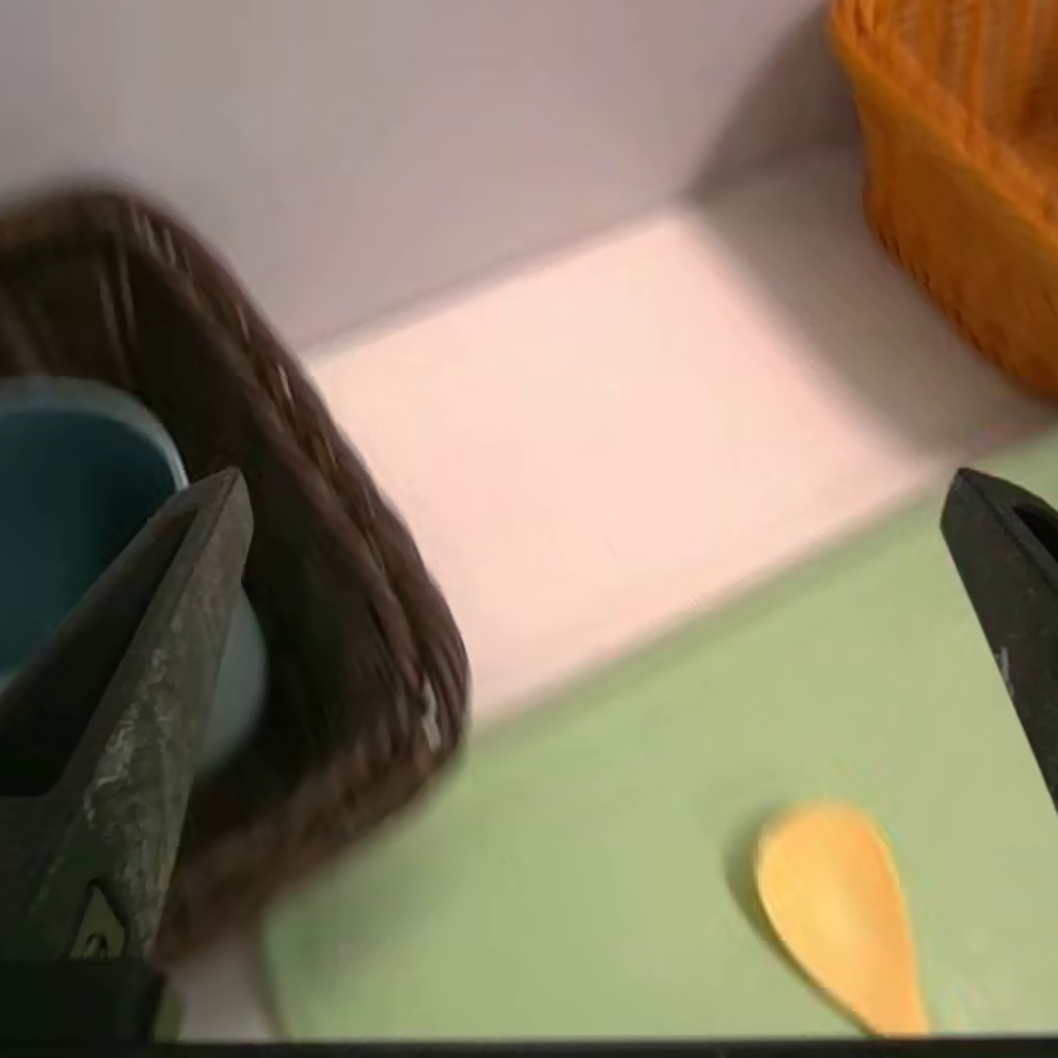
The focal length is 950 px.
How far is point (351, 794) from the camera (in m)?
0.194
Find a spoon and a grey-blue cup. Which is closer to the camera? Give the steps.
Spoon: pixel (820, 864), depth: about 27.4 cm
Grey-blue cup: pixel (3, 497), depth: about 22.0 cm
Comparison: 22.0 < 27.4
Answer: grey-blue cup
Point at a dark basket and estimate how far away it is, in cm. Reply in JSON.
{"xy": [75, 288], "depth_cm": 26.7}
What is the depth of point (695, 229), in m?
0.396
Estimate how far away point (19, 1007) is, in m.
0.058
